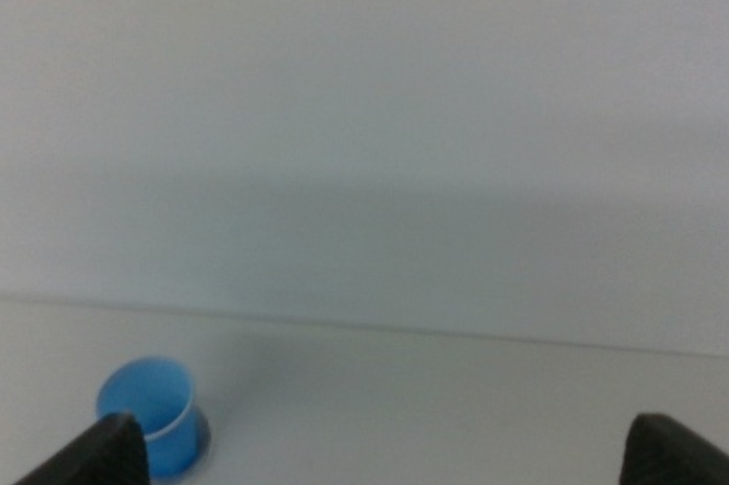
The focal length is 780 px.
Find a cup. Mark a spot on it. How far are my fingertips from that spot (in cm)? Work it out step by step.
Where the fingertips would meet: pixel (377, 480), depth ~ 11.9 cm
Cup: pixel (147, 389), depth ~ 59.6 cm
Ahead = object depth - fingertip depth = 59.6 - 11.9 = 47.7 cm
Right of the fingertips ~ -14.7 cm
Down from the fingertips ~ 5.9 cm
Total distance = sqrt(ahead**2 + right**2 + down**2) = sqrt(47.7**2 + (-14.7)**2 + 5.9**2) = 50.3 cm
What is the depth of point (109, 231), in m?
0.662
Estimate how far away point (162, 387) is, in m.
0.597
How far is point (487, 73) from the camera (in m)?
0.501
